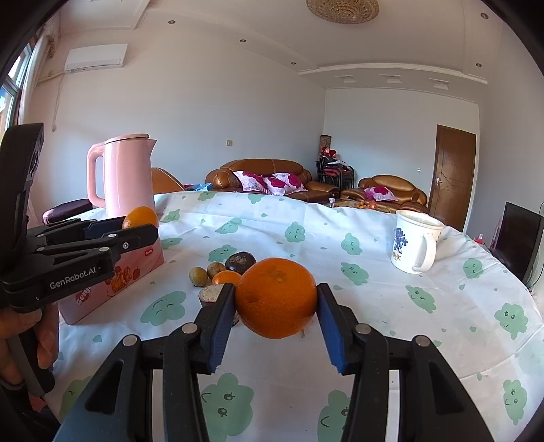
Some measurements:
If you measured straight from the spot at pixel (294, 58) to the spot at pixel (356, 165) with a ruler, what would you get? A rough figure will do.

Approx. 251 cm.

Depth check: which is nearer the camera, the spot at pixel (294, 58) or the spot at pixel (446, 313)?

The spot at pixel (446, 313).

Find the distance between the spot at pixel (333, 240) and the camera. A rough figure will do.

Approx. 42 cm.

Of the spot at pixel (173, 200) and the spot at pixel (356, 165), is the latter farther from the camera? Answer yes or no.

Yes.

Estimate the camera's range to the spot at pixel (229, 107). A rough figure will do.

Approx. 263 cm.

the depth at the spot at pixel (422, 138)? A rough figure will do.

Approx. 294 cm.

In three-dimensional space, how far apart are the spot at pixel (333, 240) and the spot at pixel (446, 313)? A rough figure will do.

Approx. 27 cm.

